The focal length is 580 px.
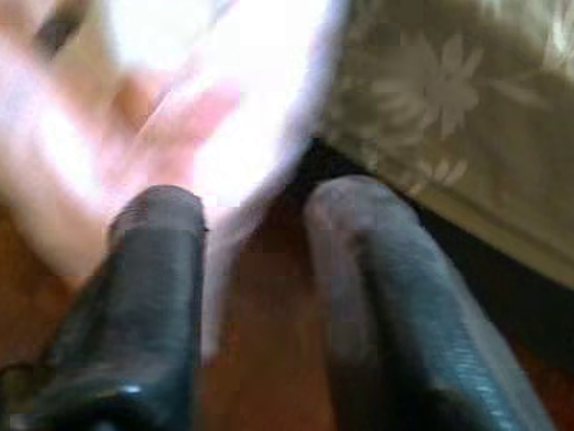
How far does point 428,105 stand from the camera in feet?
1.59

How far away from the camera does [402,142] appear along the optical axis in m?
0.53

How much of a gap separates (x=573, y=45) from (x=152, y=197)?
1.342 ft

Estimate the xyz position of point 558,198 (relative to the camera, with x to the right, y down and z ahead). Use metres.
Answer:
(0.229, -0.013, 0.511)

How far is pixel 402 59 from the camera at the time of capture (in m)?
0.46

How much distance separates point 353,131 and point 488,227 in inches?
6.59

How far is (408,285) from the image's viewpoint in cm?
7.0

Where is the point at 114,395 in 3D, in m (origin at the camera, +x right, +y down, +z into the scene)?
(-0.022, 0.023, 0.070)

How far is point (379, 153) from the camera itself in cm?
55.8

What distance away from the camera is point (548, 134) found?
1.517ft

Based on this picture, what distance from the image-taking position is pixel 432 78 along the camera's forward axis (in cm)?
46.0

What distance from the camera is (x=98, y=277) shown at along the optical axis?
0.244ft

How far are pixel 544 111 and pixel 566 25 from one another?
0.200 feet

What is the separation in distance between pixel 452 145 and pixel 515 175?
0.06 metres

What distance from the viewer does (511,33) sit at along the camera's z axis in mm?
414

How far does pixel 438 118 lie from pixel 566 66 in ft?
0.33

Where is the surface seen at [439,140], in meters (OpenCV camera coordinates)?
(0.129, -0.064, 0.512)
